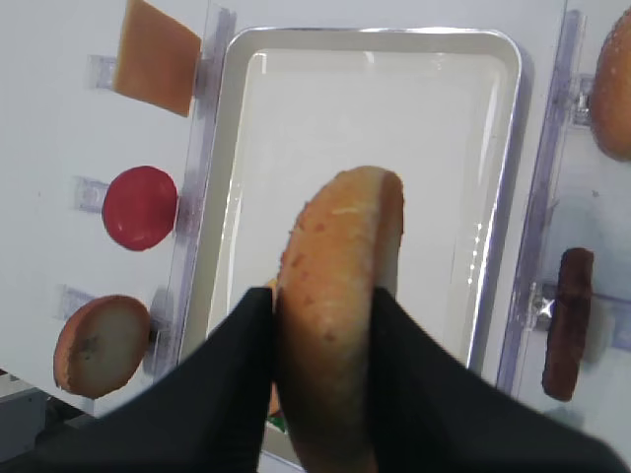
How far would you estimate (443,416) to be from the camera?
0.214 ft

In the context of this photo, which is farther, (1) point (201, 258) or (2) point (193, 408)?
(1) point (201, 258)

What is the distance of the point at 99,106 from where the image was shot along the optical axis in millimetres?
544

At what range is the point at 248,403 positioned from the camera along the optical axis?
0.280 feet

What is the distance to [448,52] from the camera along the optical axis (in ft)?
1.243

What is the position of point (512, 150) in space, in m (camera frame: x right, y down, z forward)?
(0.142, -0.052, 0.355)

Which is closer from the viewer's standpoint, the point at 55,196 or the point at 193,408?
the point at 193,408

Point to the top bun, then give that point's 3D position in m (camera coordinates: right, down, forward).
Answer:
(340, 296), at (0.005, 0.016, 0.101)

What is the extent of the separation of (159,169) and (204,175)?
1.64 inches

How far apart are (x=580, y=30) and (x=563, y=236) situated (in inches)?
5.76

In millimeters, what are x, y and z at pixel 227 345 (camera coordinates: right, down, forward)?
(-17, 23, 89)

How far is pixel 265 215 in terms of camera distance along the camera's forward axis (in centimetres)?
44.8

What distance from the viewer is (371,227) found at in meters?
0.112

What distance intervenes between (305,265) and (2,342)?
651mm

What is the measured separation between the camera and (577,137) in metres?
0.340

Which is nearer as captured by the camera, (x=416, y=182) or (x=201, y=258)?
(x=416, y=182)

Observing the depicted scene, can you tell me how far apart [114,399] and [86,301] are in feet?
0.372

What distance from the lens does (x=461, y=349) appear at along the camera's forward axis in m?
0.370
